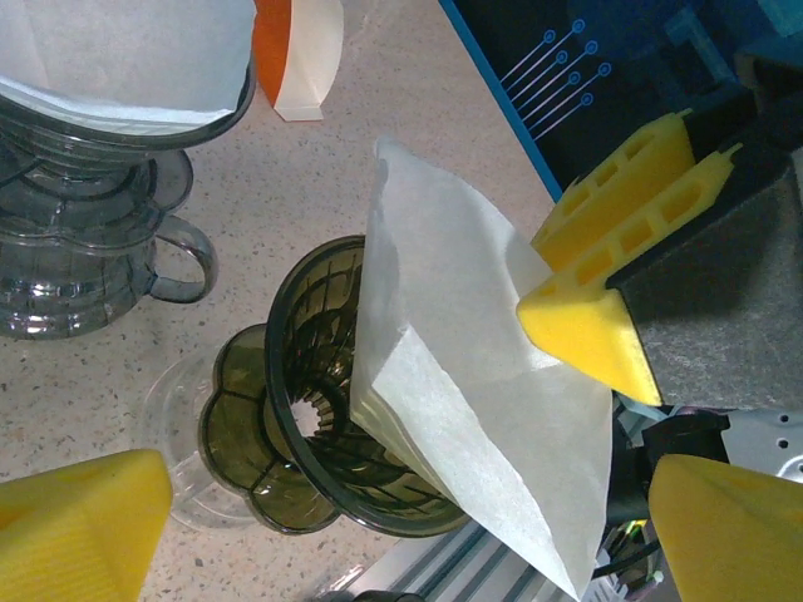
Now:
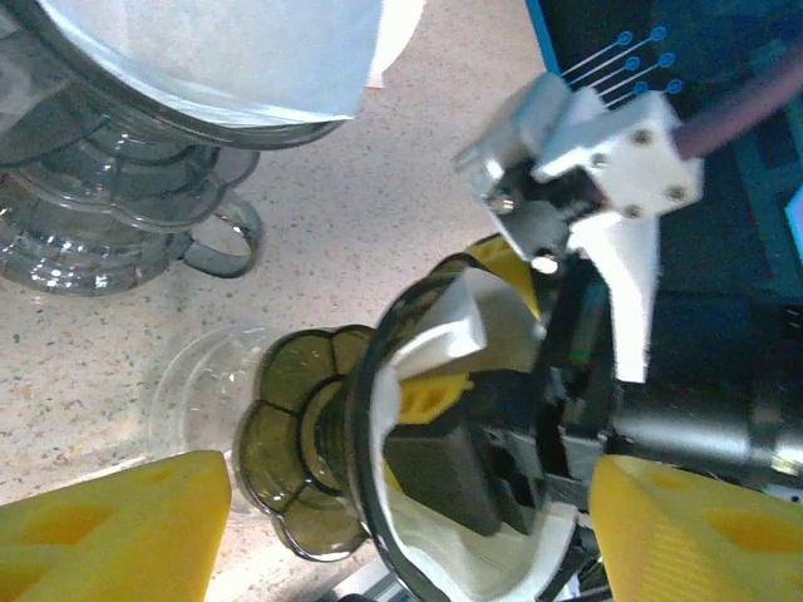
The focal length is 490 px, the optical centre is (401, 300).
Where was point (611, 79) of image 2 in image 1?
[546, 75]
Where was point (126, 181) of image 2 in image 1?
[73, 215]
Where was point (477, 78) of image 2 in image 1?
[415, 97]
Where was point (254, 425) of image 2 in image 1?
[218, 416]
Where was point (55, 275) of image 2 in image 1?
[31, 321]
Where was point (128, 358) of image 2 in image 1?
[112, 391]
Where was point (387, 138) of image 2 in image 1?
[334, 163]
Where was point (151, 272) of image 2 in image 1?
[120, 308]
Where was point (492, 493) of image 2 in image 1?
hidden
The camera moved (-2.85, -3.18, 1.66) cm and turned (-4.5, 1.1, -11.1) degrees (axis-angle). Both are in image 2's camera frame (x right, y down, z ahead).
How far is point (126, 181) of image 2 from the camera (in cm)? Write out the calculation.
Same point in image 1: (73, 215)
Lens distortion: small
Corrected for the turn = (73, 215) rotated by (4.5, -1.1, 11.1) degrees = (79, 108)
Disparity in y = 108 - 181 = -73 px
Pixels from centre = 108 - 300 = -192 px
Depth = (focal length * move down - pixels from centre * move ahead) / disparity = (490 * (-3.18) - (-192) * 1.66) / (-73) = (-1558.2 - (-318.72)) / (-73) = -1239.48 / (-73) = 17.0 cm
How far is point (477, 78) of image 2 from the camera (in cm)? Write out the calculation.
Same point in image 1: (415, 97)
Lens distortion: small
Corrected for the turn = (415, 97) rotated by (4.5, -1.1, 11.1) degrees = (450, 57)
Disparity in x = 450 - 477 = -27 px
Pixels from centre = 450 - 401 = 49 px
Depth = (focal length * move right - pixels from centre * move ahead) / disparity = (490 * (-2.85) - 49 * 1.66) / (-27) = (-1396.5 - 81.34) / (-27) = -1477.84 / (-27) = 54.7 cm
